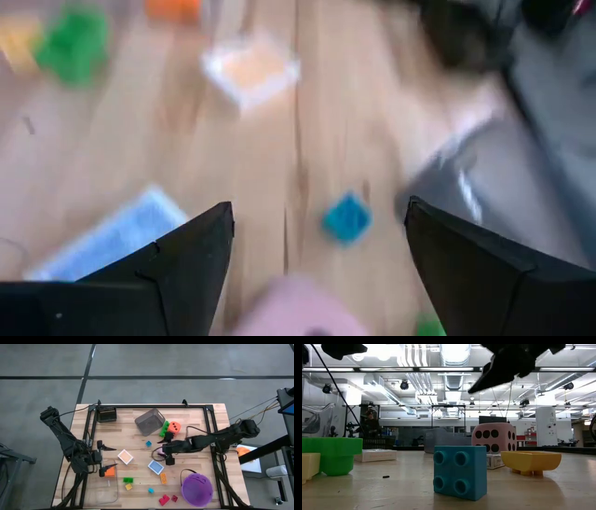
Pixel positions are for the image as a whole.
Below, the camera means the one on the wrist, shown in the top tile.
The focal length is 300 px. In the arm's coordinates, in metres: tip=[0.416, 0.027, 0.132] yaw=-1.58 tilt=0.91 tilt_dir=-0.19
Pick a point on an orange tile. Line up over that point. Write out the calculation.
Orange tile: pixel (252, 69)
Spot straight below the gripper: (264, 285)
Offset right in the picture ≈ -0.029 m
Offset up in the picture ≈ 0.208 m
Picture right, in the arm's axes = (cos(yaw), sin(yaw)) = (cos(-1.58), sin(-1.58)) = (-0.009, -1.000)
Picture up, in the arm's axes = (-sin(yaw), cos(yaw)) = (1.000, -0.009)
Move = offset right × picture right + offset up × picture up = -0.029 × (-0.009, -1.000) + 0.208 × (1.000, -0.009) = (0.208, 0.027) m
New position = tip + move = (0.416, 0.027) + (0.208, 0.027) = (0.624, 0.054) m
Distance to move = √(0.208² + 0.027²) = 0.210 m
Lined up already (within 0.02 m)? 0.210 ≥ 0.02, so no
